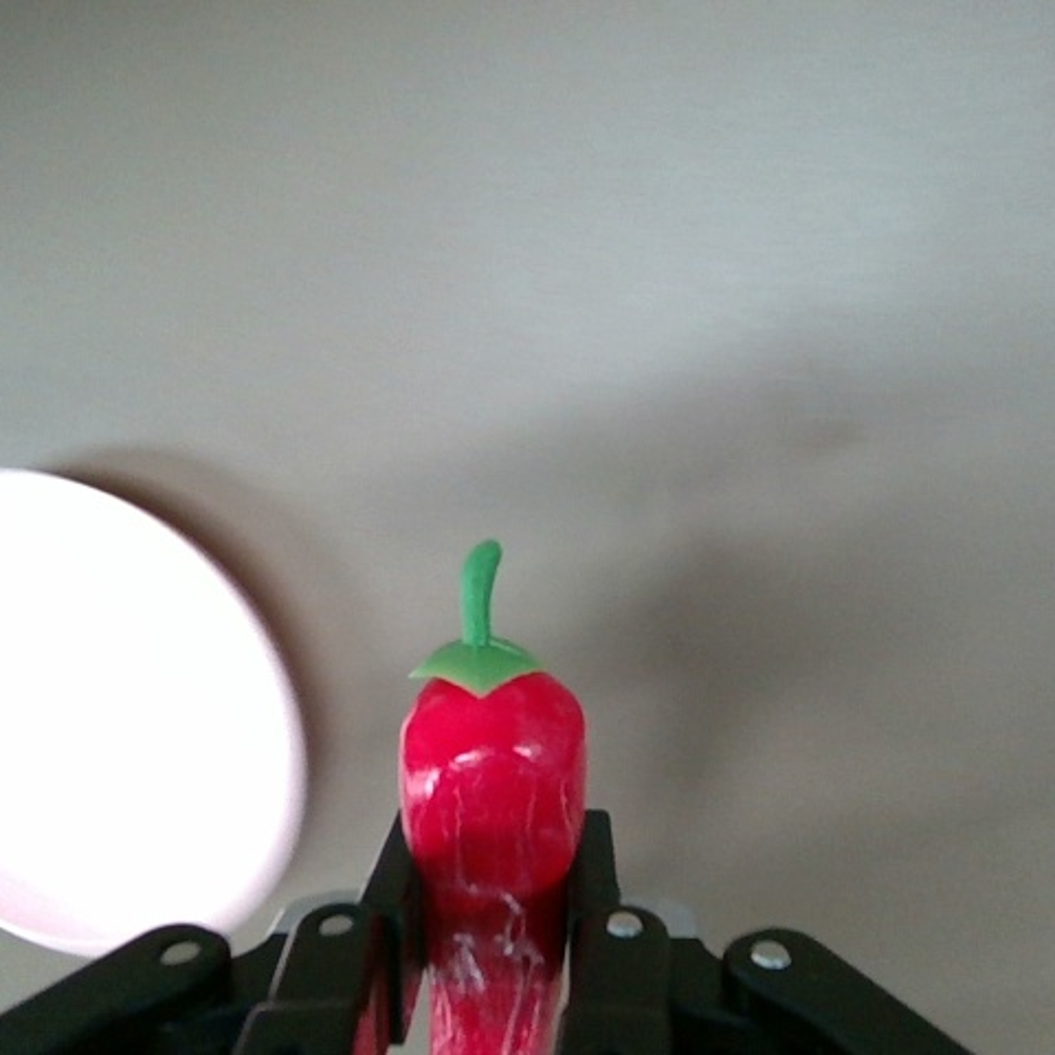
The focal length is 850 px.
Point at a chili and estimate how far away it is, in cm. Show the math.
Position in the image: (493, 770)
Endpoints: (401, 798), (585, 798)
Size in pixels = 585 − 401 = 184 px
True size ≈ 3.0 cm
Distance from the camera = focal length × true size / size in pixels = 850 × 3.0 / 184 = 13.9 cm
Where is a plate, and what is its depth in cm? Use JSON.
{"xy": [53, 704], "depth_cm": 34.2}
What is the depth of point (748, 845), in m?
0.315
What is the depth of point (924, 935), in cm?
31.2
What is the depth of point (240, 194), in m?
0.292
